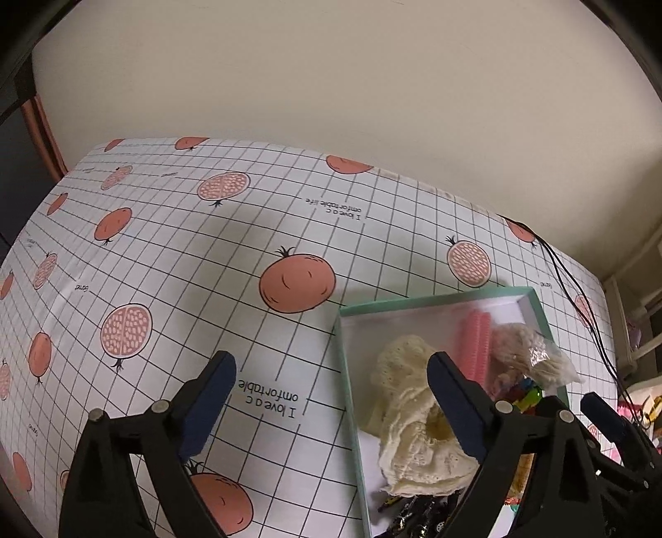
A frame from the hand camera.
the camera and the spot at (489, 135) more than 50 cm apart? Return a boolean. False
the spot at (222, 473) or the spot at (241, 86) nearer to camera The spot at (222, 473) is nearer.
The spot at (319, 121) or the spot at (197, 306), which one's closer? Going with the spot at (197, 306).
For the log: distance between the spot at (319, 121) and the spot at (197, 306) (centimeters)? roughly 32.5 cm
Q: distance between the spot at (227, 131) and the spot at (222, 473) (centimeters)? Around 49.9 cm.
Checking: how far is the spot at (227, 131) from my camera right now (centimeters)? About 38.0 cm from the camera.
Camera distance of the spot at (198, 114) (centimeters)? Maybe 35.7 cm.
